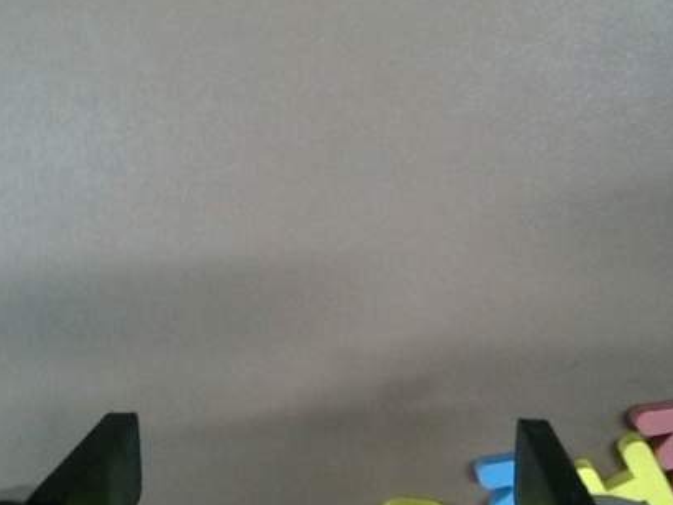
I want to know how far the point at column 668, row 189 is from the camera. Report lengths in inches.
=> 8.5 inches
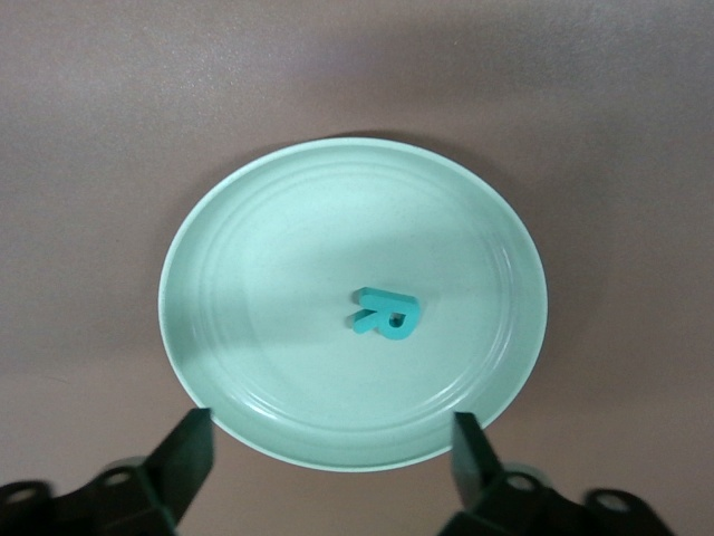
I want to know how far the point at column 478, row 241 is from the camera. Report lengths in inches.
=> 8.8 inches
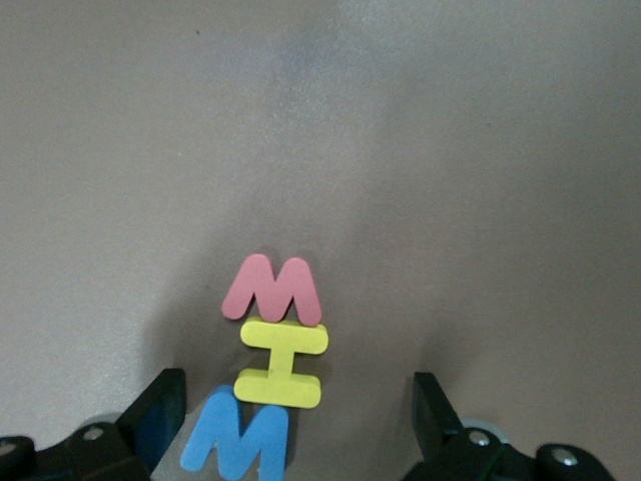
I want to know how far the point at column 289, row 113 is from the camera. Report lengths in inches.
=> 5.7 inches
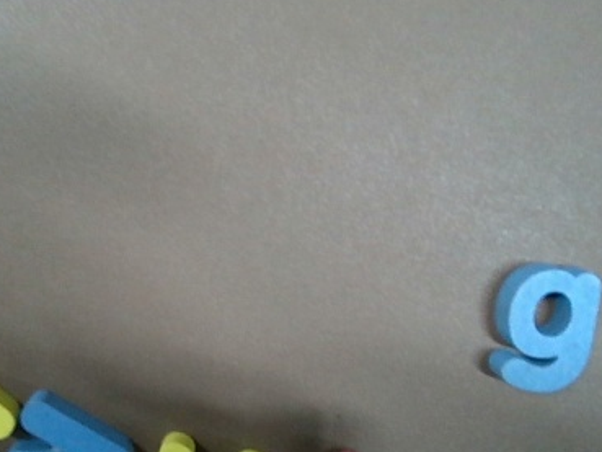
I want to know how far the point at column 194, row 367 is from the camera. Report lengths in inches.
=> 6.4 inches
